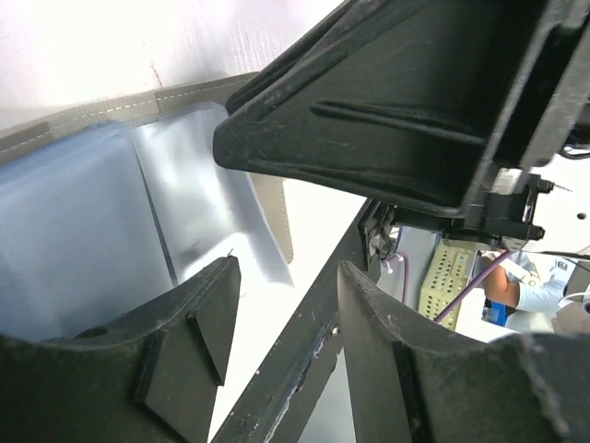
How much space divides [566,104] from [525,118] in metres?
0.01

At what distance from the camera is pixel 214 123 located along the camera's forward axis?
16.3 centimetres

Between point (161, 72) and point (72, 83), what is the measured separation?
0.114 feet

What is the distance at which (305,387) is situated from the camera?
0.32 m

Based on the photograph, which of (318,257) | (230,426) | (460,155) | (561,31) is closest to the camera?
(561,31)

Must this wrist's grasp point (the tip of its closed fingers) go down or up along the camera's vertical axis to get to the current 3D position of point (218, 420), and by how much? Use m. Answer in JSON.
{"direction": "down", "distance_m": 0.104}

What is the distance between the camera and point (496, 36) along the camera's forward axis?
97 mm

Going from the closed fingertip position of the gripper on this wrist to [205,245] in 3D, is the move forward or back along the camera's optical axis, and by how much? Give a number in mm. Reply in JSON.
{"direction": "forward", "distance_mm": 20}

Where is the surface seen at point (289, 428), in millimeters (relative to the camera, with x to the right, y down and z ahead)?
(-8, 177, 312)

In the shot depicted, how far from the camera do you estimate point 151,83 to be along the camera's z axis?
0.440ft

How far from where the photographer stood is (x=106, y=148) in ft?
0.37

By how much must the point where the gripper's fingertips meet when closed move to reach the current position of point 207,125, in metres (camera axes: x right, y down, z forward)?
(-0.036, -0.060, 0.010)

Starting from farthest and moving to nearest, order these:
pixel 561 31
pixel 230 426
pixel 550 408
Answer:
pixel 230 426 > pixel 561 31 > pixel 550 408

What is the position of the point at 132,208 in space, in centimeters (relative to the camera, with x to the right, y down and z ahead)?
(-5.8, -0.6, 12.5)

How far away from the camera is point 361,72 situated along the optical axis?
0.338 feet

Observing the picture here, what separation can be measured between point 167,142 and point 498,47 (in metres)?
0.12

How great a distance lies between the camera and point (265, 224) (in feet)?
0.66

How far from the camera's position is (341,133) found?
11.2 centimetres

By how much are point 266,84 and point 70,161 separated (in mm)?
73

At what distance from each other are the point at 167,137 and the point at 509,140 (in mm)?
122

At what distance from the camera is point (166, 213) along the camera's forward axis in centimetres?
14.4

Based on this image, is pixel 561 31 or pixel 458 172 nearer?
pixel 561 31

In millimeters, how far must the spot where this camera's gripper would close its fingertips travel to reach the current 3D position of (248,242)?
59

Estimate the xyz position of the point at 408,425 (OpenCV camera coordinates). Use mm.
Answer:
(19, 34, 60)

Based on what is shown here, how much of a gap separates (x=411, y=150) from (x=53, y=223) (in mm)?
109

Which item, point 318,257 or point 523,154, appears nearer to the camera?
point 523,154

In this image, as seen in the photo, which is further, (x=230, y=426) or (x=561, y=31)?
(x=230, y=426)
